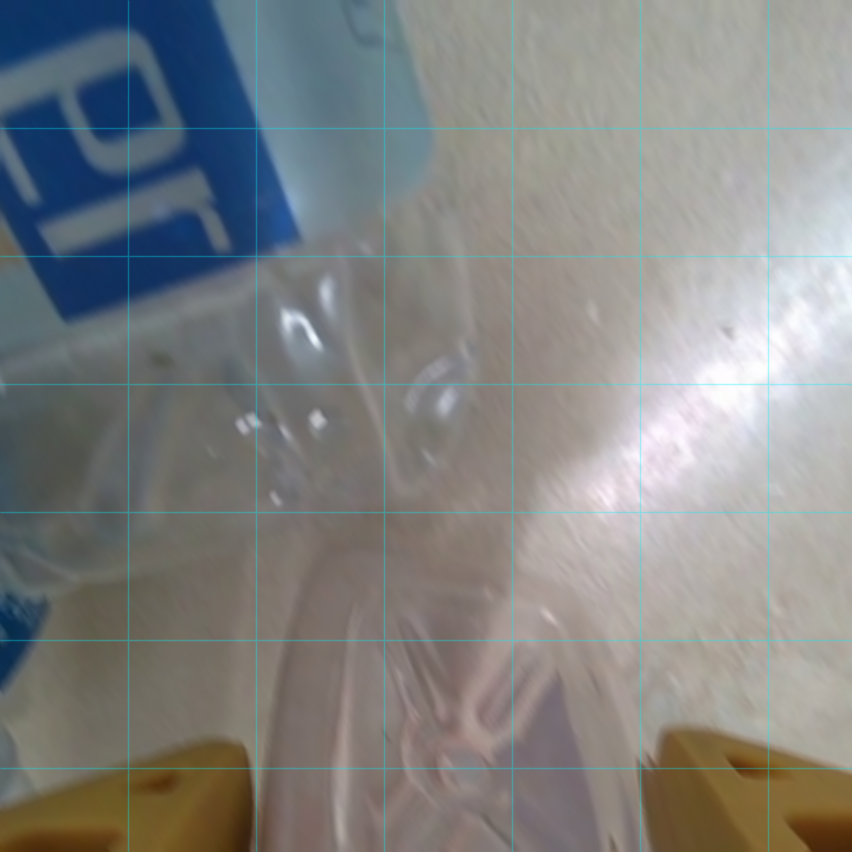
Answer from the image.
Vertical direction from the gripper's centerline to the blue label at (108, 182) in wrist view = Up
